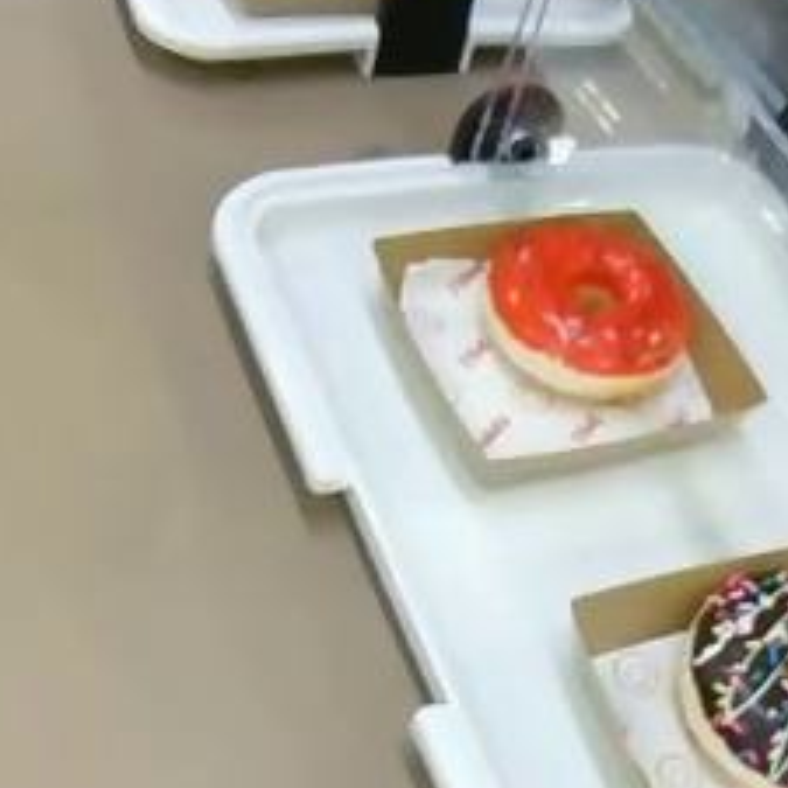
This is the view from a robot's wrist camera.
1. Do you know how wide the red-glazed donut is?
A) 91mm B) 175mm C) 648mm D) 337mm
A
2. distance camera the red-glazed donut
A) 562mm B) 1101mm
A
